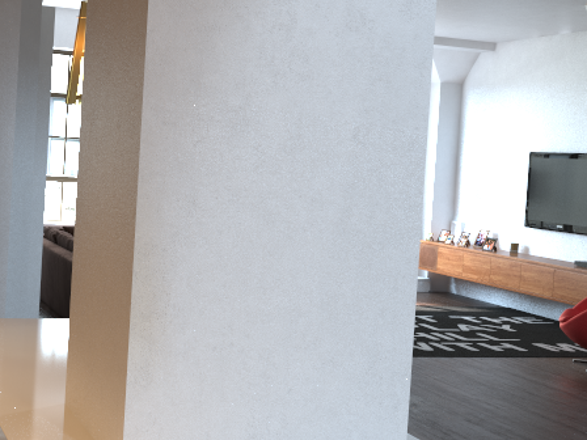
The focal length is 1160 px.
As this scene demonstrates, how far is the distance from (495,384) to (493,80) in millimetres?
6062

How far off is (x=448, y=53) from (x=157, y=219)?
466 inches

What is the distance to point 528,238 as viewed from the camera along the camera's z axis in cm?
1267

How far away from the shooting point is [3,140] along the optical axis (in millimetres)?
5902

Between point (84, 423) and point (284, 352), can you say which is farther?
point (84, 423)

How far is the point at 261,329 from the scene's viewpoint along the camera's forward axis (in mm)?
2282

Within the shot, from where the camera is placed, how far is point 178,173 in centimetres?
220

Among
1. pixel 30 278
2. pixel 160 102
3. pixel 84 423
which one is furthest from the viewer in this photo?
pixel 30 278

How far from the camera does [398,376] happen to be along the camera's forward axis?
7.88 feet

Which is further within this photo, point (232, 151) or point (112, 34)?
point (112, 34)

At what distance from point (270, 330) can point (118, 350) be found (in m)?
0.30

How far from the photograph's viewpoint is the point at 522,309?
12713 mm

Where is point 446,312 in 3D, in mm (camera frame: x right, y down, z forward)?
(1589, 962, 12125)

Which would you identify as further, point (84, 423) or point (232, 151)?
point (84, 423)

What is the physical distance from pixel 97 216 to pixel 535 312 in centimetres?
1047

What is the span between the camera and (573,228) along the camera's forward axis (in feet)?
38.7

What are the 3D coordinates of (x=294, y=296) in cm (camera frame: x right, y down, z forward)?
(0, 15, 230)

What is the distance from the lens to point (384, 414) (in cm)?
240

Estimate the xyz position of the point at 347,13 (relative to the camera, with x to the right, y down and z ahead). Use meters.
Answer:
(0.11, -0.41, 2.30)

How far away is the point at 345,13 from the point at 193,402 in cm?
82

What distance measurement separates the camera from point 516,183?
1294cm

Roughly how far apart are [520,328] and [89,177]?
9.12m

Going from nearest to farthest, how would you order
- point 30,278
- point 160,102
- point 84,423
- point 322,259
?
point 160,102 < point 322,259 < point 84,423 < point 30,278
